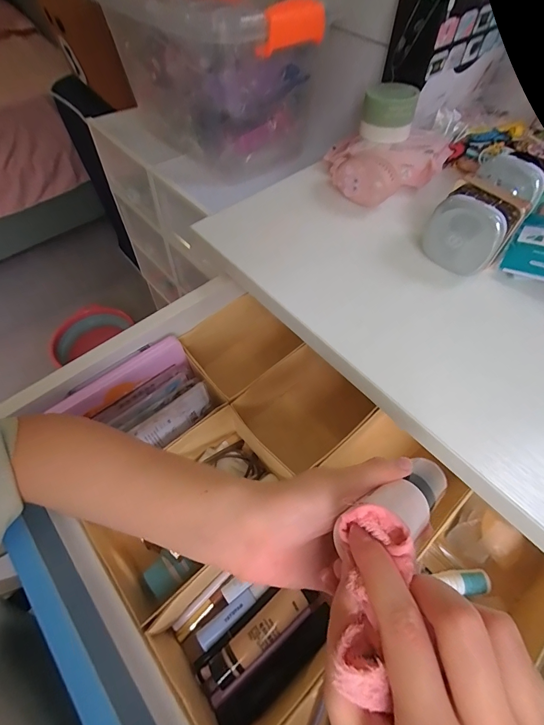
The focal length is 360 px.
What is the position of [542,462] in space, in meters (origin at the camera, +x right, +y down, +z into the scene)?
(0.256, 0.095, 0.335)

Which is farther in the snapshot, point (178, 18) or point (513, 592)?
point (178, 18)

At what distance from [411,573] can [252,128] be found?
568mm

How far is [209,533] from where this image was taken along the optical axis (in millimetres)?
193

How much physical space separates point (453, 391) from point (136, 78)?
654 millimetres

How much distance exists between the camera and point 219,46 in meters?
0.39

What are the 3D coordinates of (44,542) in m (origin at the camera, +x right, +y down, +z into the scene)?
(-0.202, 0.159, 0.315)

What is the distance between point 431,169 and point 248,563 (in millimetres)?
489

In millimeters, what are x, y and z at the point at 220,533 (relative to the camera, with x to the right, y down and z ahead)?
(-27, 92, 190)

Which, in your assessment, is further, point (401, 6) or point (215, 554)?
point (401, 6)

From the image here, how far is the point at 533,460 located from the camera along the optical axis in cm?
34.0

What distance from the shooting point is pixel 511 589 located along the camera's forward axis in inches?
14.45

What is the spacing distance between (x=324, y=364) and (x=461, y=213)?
23.2cm

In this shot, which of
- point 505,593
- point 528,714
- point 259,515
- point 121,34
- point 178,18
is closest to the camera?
point 528,714

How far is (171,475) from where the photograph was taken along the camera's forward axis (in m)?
0.21

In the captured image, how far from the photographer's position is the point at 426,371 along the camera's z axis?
42.6cm

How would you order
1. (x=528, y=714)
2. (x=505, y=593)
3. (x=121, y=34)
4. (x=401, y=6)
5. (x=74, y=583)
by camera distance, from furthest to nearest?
(x=121, y=34) > (x=401, y=6) > (x=505, y=593) > (x=74, y=583) > (x=528, y=714)

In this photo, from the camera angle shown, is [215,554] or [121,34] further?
[121,34]

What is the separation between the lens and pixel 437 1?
39.1cm

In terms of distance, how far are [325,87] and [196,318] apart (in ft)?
1.26

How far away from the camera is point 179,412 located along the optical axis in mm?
393

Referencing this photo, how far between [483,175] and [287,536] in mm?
431

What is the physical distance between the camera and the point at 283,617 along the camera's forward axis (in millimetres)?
321
